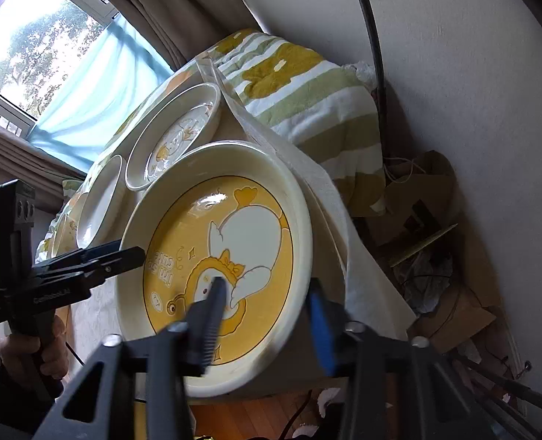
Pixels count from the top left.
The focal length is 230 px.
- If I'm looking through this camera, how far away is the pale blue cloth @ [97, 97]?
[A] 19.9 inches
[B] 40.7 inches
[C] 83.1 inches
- B
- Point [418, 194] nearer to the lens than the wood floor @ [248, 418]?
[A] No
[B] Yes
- B
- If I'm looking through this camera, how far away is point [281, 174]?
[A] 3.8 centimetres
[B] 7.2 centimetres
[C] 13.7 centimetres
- C
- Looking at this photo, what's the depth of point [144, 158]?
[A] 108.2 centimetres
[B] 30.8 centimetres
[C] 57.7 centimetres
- B
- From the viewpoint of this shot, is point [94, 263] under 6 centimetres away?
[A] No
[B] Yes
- A
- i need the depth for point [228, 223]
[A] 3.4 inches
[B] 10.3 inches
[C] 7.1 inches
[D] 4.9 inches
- C
